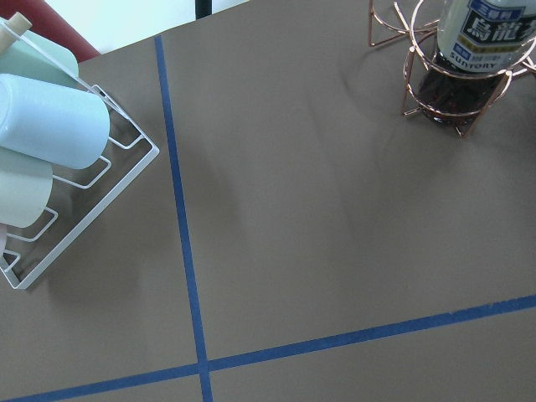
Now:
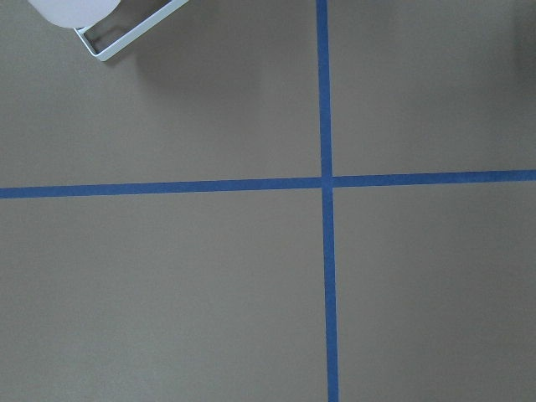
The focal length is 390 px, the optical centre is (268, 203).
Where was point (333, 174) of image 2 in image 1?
[208, 358]
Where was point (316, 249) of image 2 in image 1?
out of view
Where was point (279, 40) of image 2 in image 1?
[151, 247]
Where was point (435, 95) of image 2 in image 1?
[284, 268]
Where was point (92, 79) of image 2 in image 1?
[17, 304]
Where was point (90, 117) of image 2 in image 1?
[15, 337]
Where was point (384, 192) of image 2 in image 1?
[255, 369]
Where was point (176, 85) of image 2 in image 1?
[76, 298]
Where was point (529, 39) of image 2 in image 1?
[356, 204]
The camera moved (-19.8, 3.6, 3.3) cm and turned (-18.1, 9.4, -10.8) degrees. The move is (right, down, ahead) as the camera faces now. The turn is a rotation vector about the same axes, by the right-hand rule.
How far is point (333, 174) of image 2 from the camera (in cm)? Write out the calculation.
Match in image 1: (208, 358)
Lens distortion: small
With the camera's turn undone = (208, 358) rotated by (18.1, -9.4, 10.8) degrees = (130, 212)
Disparity in x = 130 - 333 = -203 px
Pixels from centre = 130 - 268 = -138 px
Depth = (focal length * move right - pixels from centre * move ahead) / disparity = (390 * (-19.8) - (-138) * 3.3) / (-203) = (-7722 - (-455.4)) / (-203) = -7266.6 / (-203) = 35.8 cm
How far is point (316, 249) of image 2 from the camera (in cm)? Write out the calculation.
Match in image 1: out of view, so can't triangulate
Estimated depth ≈ 36.0 cm
